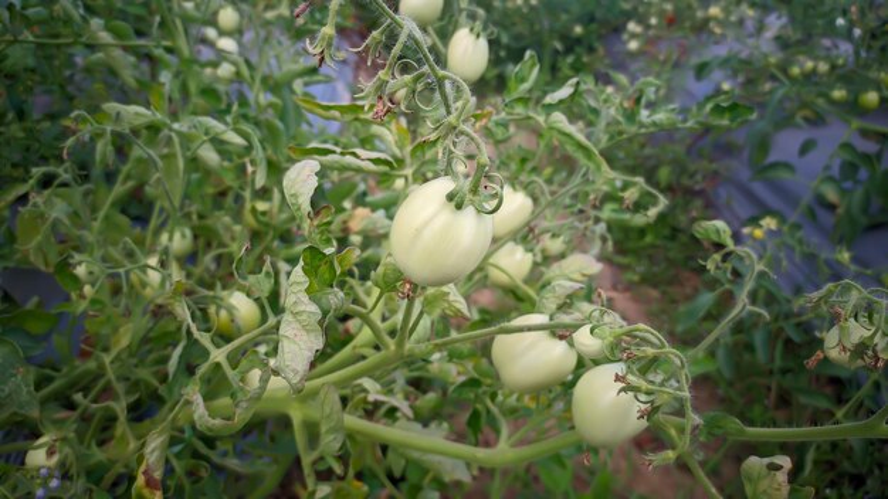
Operator: How far does the green leaf at (298, 331) extend at its longest?
A) 0.13 metres
B) 0.09 metres
C) 0.06 metres
Robot: C
Operator: For the green tomato at (439, 236), is its width over 0.04 metres?
A) No
B) Yes
Robot: B
Operator: Where along the depth axis is the green tomato at (439, 236), counting from the camera?
A) 0.83 metres
B) 0.19 metres
C) 0.09 metres
D) 0.39 metres
Robot: D
